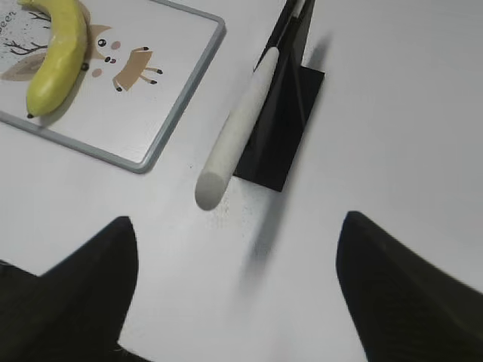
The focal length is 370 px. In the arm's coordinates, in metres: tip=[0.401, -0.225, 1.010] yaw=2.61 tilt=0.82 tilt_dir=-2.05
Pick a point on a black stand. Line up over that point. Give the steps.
Black stand: at (270, 150)
Spot straight below the gripper: (251, 292)
Gap right in the image ≈ 0.024 m
Gap up in the image ≈ 0.138 m
Image right, in the arm's axes = (cos(yaw), sin(yaw)) = (cos(2.61), sin(2.61)) = (-0.862, 0.507)
Image up, in the arm's axes = (-sin(yaw), cos(yaw)) = (-0.507, -0.862)
Move = gap right × image right + gap up × image up = 0.024 × (-0.862, 0.507) + 0.138 × (-0.507, -0.862) = (-0.091, -0.107) m
New position = tip + move = (0.401, -0.225) + (-0.091, -0.107) = (0.310, -0.332) m
Distance to move = √((-0.091)² + (-0.107)²) = 0.140 m
Lined up before moving (within 0.02 m)? 0.140 ≥ 0.02, so no
